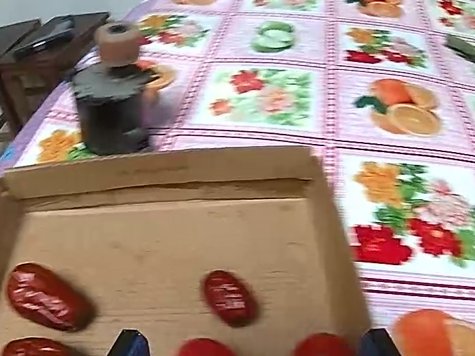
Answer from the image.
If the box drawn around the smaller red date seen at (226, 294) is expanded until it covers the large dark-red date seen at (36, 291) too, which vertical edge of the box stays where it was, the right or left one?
right
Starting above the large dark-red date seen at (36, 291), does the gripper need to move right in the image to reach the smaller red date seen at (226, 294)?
yes
